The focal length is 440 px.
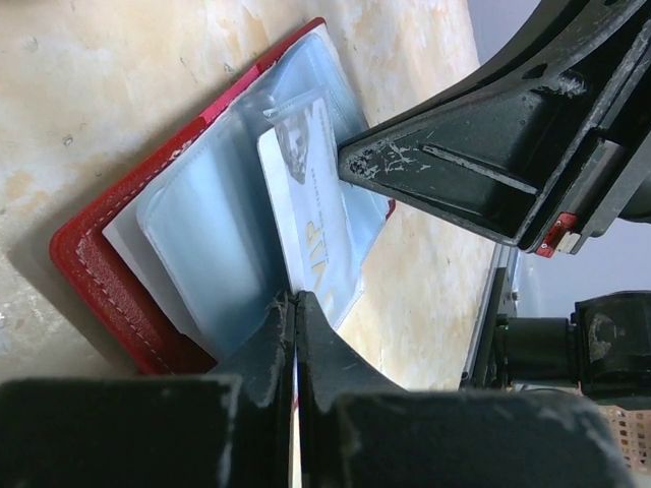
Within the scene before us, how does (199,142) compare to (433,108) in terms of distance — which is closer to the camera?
(199,142)

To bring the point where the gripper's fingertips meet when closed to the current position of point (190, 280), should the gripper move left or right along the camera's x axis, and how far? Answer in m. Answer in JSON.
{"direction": "left", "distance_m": 0.026}

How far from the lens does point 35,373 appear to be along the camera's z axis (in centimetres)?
8.9

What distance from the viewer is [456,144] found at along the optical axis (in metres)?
0.178

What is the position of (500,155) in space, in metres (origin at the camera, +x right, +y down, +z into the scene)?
(0.070, -0.036, 0.180)

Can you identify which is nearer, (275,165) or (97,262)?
(97,262)

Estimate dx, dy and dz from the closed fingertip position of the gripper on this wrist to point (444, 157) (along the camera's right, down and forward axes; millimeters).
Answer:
(57, -54, 28)

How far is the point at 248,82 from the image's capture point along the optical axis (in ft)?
0.498

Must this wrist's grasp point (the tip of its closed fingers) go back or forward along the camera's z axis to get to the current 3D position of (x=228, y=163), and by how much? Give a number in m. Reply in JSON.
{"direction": "back", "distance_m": 0.020}

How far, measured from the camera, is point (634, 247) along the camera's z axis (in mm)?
650

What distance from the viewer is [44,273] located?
0.092m

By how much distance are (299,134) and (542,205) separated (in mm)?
101

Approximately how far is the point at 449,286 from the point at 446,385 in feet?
0.243

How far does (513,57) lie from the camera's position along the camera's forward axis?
181 mm

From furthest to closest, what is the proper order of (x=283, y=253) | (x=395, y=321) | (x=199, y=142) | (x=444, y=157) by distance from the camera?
(x=395, y=321) → (x=444, y=157) → (x=283, y=253) → (x=199, y=142)

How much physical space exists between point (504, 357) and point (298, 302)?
332 millimetres

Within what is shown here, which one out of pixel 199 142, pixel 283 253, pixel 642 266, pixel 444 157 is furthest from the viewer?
pixel 642 266

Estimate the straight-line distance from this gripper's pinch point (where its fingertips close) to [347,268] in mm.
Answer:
35

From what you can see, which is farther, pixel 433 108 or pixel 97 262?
pixel 433 108

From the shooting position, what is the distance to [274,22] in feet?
0.575

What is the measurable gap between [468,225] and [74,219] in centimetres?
14.6

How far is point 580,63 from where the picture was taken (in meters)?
0.162

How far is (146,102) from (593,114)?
15.1 centimetres

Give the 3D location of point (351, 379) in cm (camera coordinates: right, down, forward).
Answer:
(0.4, 2.4, 7.8)

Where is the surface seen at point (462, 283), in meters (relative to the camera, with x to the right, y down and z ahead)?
(0.115, 0.033, 0.380)

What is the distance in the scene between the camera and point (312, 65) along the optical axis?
0.180 m

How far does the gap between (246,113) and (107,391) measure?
0.388 ft
